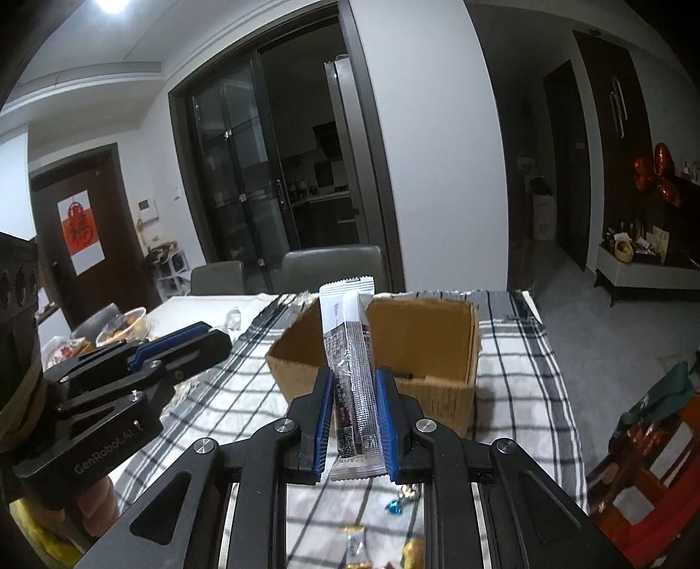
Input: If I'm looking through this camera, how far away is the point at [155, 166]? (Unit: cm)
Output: 163.1 cm
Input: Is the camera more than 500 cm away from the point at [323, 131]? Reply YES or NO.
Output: NO
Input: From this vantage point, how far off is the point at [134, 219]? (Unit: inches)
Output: 67.1 in
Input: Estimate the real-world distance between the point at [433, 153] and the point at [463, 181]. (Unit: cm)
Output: 20.0 cm
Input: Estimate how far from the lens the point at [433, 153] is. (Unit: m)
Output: 1.121 m
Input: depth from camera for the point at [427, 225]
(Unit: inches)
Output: 52.0 in
